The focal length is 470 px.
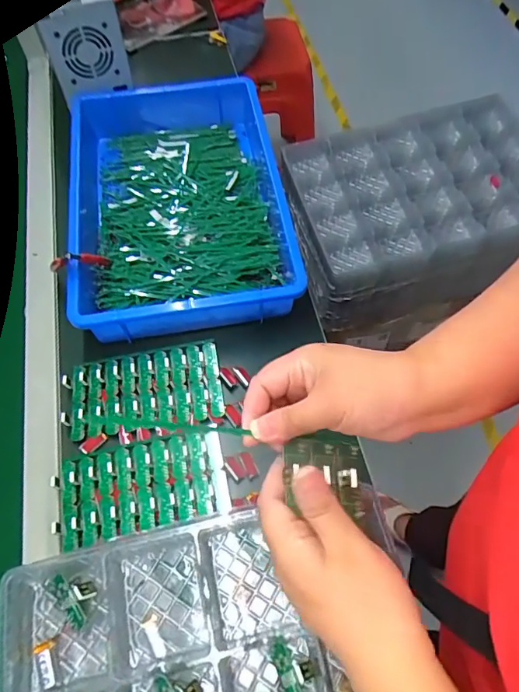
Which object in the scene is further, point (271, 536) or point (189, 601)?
point (189, 601)

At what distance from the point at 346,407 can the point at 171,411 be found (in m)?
0.323

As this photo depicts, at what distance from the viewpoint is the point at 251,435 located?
0.299 meters

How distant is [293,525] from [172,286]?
41.4 centimetres

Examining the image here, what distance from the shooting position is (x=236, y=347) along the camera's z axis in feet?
2.168

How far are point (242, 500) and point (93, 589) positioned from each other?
18.5cm

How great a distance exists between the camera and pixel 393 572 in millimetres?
243

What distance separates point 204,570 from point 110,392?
269 millimetres

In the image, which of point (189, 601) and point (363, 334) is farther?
point (363, 334)

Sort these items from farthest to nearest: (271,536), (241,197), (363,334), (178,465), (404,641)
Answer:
1. (363,334)
2. (241,197)
3. (178,465)
4. (271,536)
5. (404,641)

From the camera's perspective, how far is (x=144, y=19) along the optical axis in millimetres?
946

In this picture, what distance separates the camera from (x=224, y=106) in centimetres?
78.8

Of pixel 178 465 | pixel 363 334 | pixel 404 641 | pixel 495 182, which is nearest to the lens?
pixel 404 641

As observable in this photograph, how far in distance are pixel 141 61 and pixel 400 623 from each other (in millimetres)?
1028

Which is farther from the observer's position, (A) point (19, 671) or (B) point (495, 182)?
(B) point (495, 182)

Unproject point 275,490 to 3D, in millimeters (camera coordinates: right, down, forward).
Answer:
(10, 90, 296)

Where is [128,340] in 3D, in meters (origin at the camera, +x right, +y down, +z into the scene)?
(-0.171, -0.008, 0.614)

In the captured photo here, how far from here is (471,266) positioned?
841mm

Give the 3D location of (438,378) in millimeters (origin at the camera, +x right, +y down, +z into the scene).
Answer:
(109, 20, 287)

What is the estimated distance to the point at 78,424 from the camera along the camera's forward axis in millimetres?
562

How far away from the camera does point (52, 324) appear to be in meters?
0.625

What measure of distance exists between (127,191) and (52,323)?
0.253 m

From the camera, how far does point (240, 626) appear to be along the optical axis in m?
0.383
